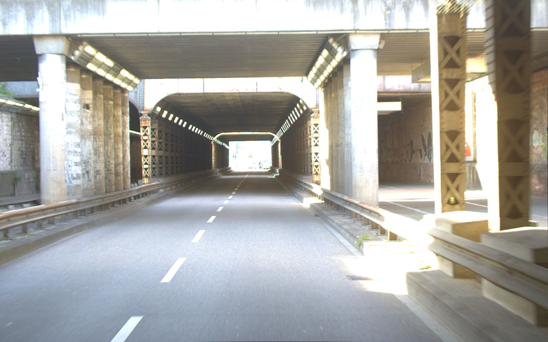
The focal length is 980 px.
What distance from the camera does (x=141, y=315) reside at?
994cm

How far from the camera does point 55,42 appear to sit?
24147 mm

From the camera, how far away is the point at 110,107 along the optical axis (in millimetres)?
30328

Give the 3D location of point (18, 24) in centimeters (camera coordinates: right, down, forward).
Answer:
(-616, -346, 2381)

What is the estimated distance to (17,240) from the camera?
17.8 m

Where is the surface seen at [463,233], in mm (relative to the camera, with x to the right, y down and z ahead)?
(2184, 750, 11169)

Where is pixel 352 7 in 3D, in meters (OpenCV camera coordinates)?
(1.95, -3.89, 23.91)

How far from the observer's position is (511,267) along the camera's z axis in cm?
850

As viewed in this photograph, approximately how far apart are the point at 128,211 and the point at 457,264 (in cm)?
1979

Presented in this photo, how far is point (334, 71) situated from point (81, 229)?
10785mm

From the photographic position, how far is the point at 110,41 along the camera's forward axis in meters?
25.4

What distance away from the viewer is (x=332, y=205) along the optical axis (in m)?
31.2

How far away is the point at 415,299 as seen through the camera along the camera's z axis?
1155cm

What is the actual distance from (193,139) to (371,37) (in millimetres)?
43729

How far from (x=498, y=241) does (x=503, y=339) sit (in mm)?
1850

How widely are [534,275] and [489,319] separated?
1.02 meters

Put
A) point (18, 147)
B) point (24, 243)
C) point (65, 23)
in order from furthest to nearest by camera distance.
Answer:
point (18, 147), point (65, 23), point (24, 243)

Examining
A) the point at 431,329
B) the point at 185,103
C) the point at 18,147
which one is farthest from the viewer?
the point at 185,103

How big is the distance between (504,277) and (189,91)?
36.7 metres

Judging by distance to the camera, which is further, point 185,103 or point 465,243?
point 185,103

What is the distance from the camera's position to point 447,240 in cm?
1145

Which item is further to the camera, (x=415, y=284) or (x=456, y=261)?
(x=415, y=284)

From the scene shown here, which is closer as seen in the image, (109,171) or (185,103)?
(109,171)
